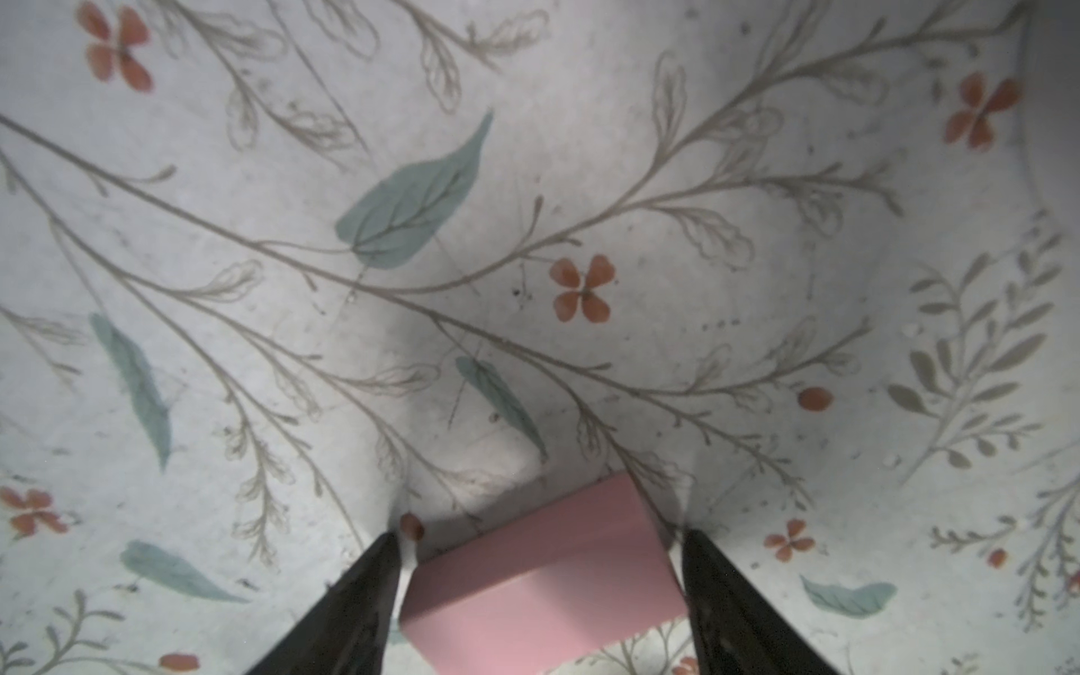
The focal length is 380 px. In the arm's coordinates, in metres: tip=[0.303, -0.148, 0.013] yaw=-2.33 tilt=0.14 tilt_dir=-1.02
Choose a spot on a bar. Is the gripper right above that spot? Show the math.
Bar: at (543, 584)
Spot straight below the gripper: (537, 557)
Error right in the image ≈ 0.001 m
Error up in the image ≈ 0.005 m (measured in the arm's xy plane; from this camera angle, the point appears below the landing spot)
Image right, in the arm's axes = (cos(yaw), sin(yaw)) = (cos(-2.33), sin(-2.33)) = (-0.688, -0.725)
Image up, in the arm's axes = (-sin(yaw), cos(yaw)) = (0.725, -0.688)
Move = error right × image right + error up × image up = 0.001 × (-0.688, -0.725) + 0.005 × (0.725, -0.688) = (0.003, -0.004) m
New position = tip + move = (0.303, -0.148) + (0.003, -0.004) = (0.306, -0.152) m
Length of the move = √(0.003² + (-0.004)²) = 0.005 m
Lined up (within 0.02 m)? 0.005 < 0.02, so yes
